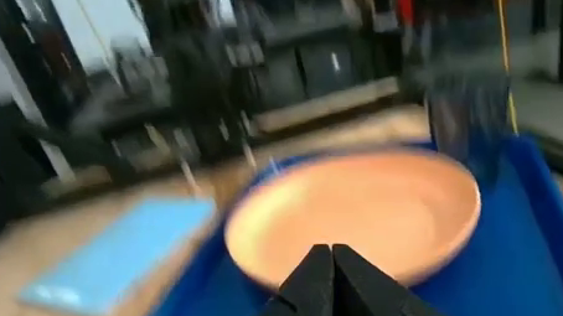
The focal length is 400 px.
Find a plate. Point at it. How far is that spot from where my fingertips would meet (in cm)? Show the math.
Where the fingertips would meet: pixel (335, 260), depth ≈ 10.9 cm
Plate: pixel (386, 202), depth ≈ 44.8 cm
Forward = object depth - fingertip depth = 44.8 - 10.9 = 33.9 cm
Right of the fingertips ≈ 9.0 cm
Down from the fingertips ≈ -0.6 cm
Total distance = √(forward² + right² + down²) = √(33.9² + 9.0² + (-0.6)²) = 35.1 cm
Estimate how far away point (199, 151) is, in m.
0.70
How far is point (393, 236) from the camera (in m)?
0.39
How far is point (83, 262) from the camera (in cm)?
48.7
